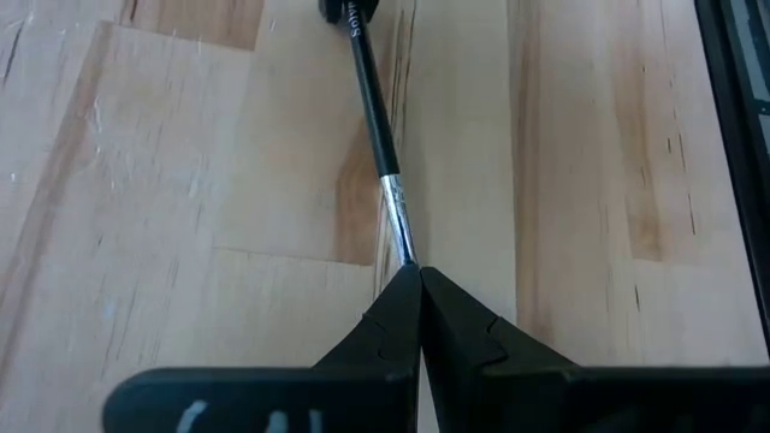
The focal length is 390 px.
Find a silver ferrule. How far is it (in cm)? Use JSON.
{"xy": [389, 181], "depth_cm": 10.6}
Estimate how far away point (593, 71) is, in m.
0.141
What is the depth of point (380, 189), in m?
0.111
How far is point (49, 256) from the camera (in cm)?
8.9
